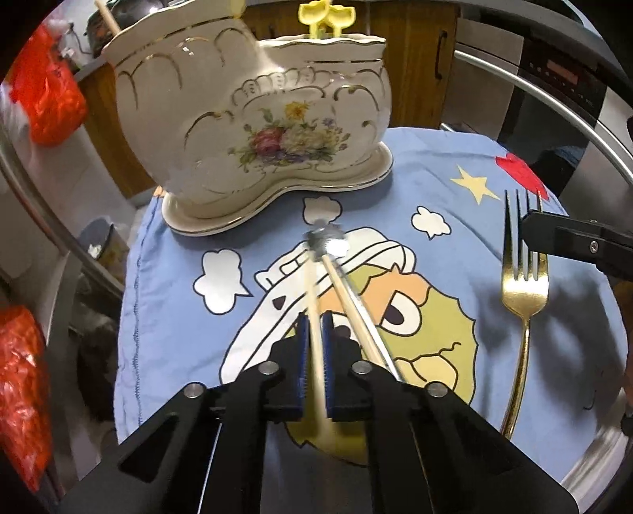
Q: Depth to the gold fork @ x=524, y=293, please. (in cm)
A: 8.6 centimetres.
Q: Judge whether the white floral ceramic holder @ x=257, y=131 lies more than 6 centimetres away from the camera.
A: Yes.
Q: Which object has the greater depth, the point at x=134, y=205 or the blue cartoon cloth @ x=178, y=316?
A: The point at x=134, y=205.
Q: depth of the point at x=421, y=381
(in cm)
A: 10.7 centimetres.
Q: I need to know: is the point at x=268, y=95 over 5 centimetres from the camera?
A: Yes.
